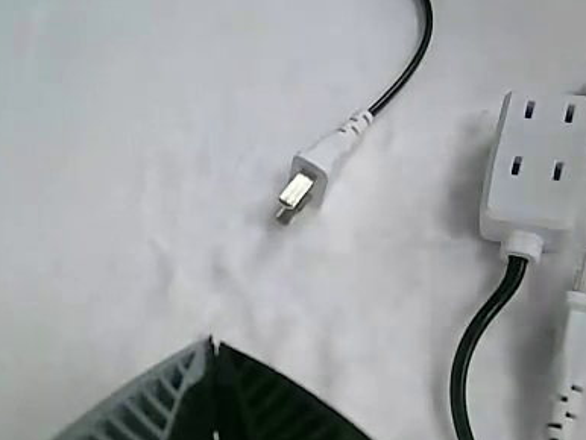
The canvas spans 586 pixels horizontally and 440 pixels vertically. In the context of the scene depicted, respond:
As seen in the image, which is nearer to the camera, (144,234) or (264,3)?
(144,234)

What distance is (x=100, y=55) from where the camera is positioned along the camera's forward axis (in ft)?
0.866

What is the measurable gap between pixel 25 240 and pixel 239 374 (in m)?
0.135

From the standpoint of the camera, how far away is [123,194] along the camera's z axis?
0.229 meters

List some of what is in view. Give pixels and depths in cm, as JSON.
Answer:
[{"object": "loose white two-prong plug", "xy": [302, 184], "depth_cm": 20.2}, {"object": "white two-socket outlet", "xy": [544, 158], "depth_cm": 19.0}]

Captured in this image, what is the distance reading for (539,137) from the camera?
194mm

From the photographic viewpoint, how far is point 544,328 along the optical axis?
0.604ft

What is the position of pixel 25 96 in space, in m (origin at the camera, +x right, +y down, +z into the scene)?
(-0.103, -0.048, 0.260)

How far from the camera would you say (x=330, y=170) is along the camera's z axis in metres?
0.202

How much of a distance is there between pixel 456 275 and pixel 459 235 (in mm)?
12

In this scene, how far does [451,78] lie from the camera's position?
0.750 ft

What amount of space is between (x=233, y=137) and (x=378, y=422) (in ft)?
0.345

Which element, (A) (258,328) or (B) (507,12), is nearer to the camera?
(A) (258,328)

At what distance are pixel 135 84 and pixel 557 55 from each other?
14.4 centimetres

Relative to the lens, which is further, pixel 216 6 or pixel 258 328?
pixel 216 6

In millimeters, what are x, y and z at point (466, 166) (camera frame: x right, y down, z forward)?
(52, -16, 212)

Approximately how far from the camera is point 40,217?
9.05 inches

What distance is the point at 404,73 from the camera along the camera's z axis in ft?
0.752
